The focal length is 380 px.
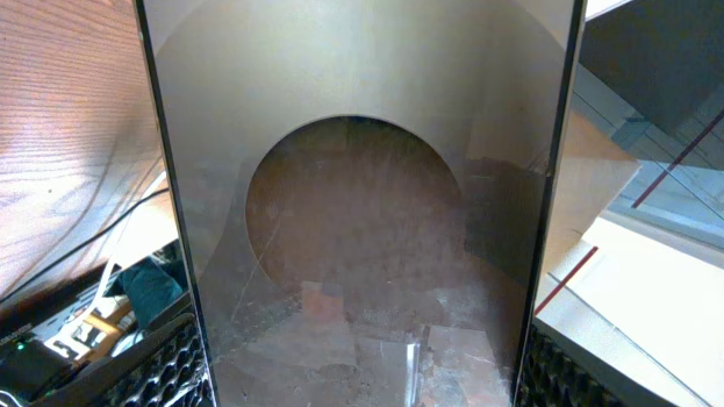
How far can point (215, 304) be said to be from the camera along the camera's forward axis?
0.09 metres

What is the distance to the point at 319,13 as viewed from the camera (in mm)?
68

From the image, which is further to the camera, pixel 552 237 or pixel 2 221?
pixel 552 237

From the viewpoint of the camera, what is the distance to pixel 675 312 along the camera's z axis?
5.387 ft

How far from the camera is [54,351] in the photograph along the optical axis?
43.4cm

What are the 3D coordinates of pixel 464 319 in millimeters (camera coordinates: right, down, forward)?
(23, 27, 86)

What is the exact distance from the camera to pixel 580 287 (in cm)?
224.1

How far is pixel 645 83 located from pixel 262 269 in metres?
0.99

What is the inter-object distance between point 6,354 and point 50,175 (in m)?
0.22

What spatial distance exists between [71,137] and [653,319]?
86.97 inches

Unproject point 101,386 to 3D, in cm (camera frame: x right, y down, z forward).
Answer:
(-4.3, 3.0, 6.1)

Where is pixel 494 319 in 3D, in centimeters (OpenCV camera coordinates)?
(3.0, 2.6, 8.6)

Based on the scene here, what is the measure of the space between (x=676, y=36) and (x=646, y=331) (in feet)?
5.12

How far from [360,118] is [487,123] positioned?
0.02m

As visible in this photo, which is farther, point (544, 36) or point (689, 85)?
point (689, 85)

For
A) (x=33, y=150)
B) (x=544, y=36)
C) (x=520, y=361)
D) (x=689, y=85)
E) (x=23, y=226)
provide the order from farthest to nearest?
(x=689, y=85)
(x=23, y=226)
(x=33, y=150)
(x=520, y=361)
(x=544, y=36)

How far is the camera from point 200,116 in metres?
0.07

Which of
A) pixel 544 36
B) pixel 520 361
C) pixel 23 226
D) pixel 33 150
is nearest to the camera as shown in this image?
pixel 544 36

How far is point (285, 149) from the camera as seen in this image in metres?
0.08

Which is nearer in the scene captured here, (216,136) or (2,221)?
(216,136)

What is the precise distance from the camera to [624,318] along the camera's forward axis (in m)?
1.85

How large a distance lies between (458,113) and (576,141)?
3.018 ft

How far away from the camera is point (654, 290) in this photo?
1.74 m
